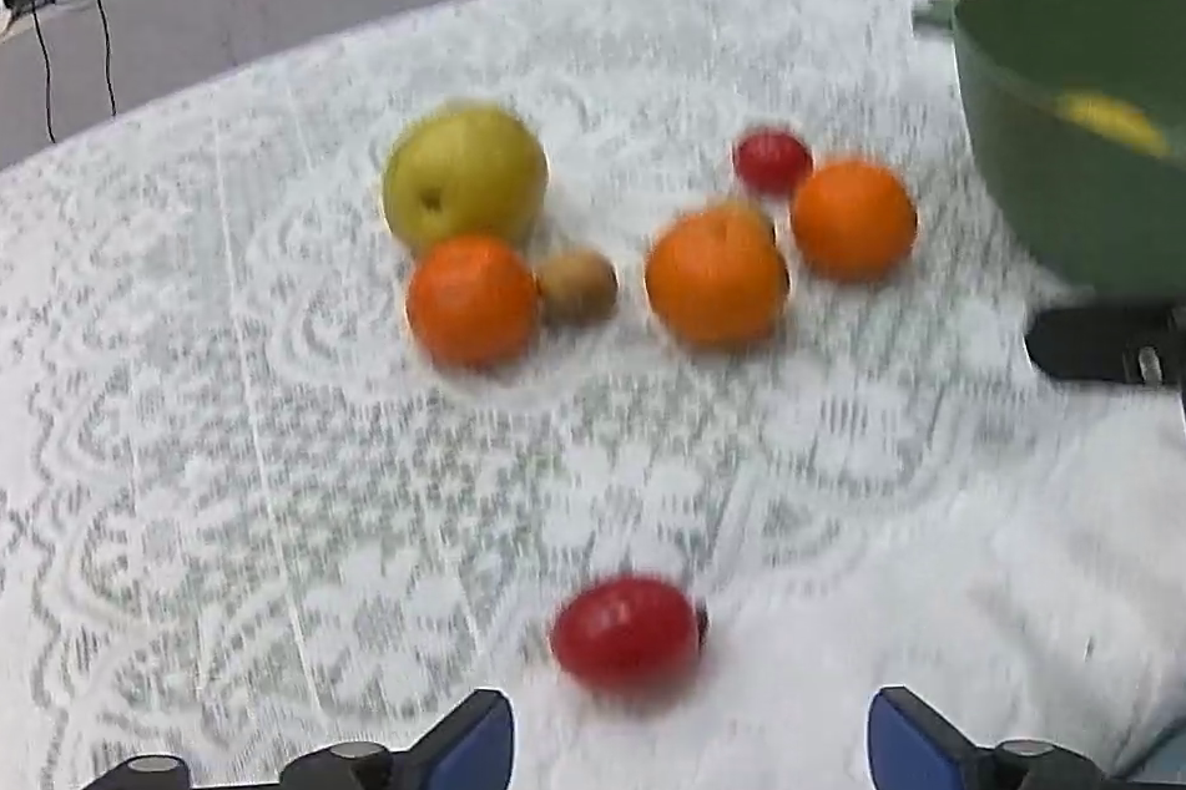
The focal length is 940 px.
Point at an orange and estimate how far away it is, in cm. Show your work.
Position in the image: (472, 293)
Edges: (407, 302), (539, 302)
Span in the image = 539 − 407 = 132 px
Real span ≈ 4.3 cm
Depth = focal length × real span / span in the image = 940 × 4.3 / 132 = 30.6 cm
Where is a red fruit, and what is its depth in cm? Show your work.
Position in the image: (624, 636)
Edges: (563, 668), (693, 603)
Span in the image = √((693 − 563)² + (668 − 603)²) = 145 px
Real span ≈ 3.4 cm
Depth = focal length × real span / span in the image = 940 × 3.4 / 145 = 22.0 cm
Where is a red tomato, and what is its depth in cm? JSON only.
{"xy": [770, 157], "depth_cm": 35.0}
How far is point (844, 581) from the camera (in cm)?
24.3
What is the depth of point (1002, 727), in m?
0.212
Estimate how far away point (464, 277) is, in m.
0.282
